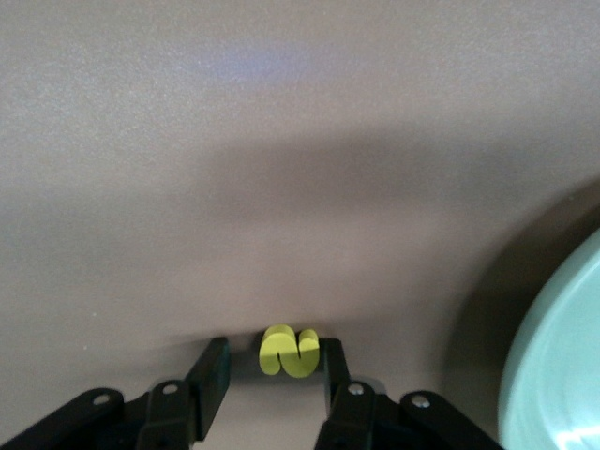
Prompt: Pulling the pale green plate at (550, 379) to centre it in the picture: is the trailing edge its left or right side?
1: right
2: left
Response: 1

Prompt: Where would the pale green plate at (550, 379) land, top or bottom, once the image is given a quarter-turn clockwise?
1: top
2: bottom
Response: 2

